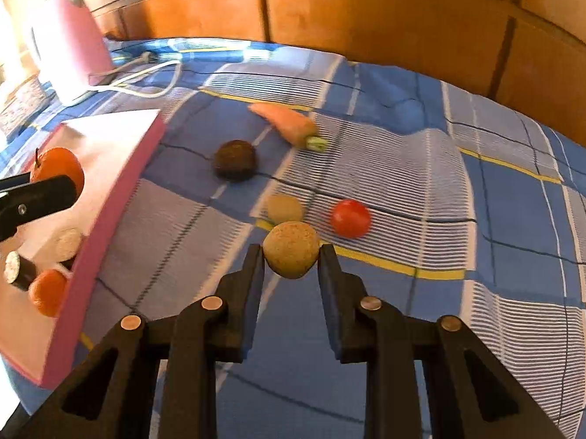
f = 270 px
**Would the gripper, opening to 0.07m, be wide enough for the carrot?**
Yes.

**For the red tomato seen at [351, 218] to end up at the dark brown fruit seen at [236, 159], does it shift right or left?**
left

**if the fingers only open to 0.01m, is the red tomato seen at [351, 218] narrow enough for them?**
No.

**Would getting the red tomato seen at [351, 218] to the tan round fruit seen at [292, 249] involve moving it closer to the camera or farther from the camera?**
closer

**From the camera's point of view, does the tan round fruit seen at [292, 249] need to move closer or farther to get to the dark brown fruit seen at [236, 159]?**
farther

**The tan round fruit seen at [292, 249] is fixed. To meet it, should the carrot go farther from the camera or closer to the camera? Reply with one of those two words.**
closer

**Up or down: where is the dark brown fruit seen at [236, 159] in the image relative to the tan round fruit seen at [292, 249]?**
up

